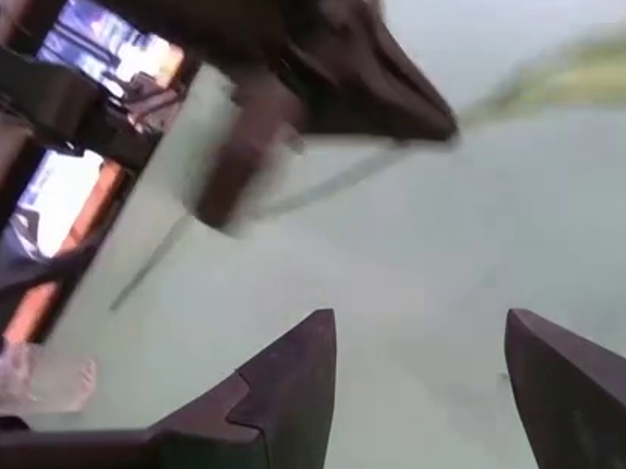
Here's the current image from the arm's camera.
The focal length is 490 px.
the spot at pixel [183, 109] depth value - 62.9 cm.
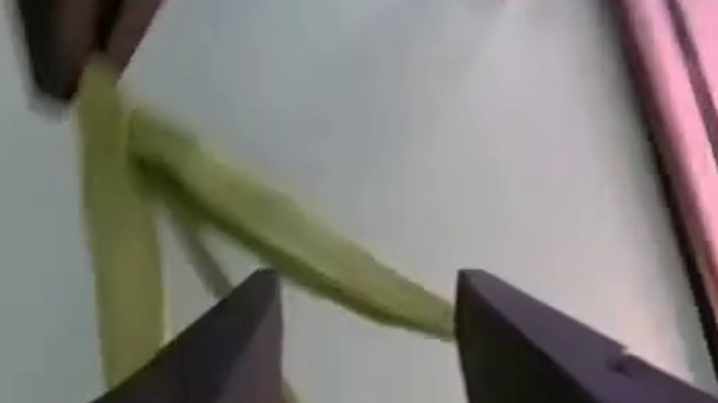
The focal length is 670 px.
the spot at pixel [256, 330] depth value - 8.0 cm.
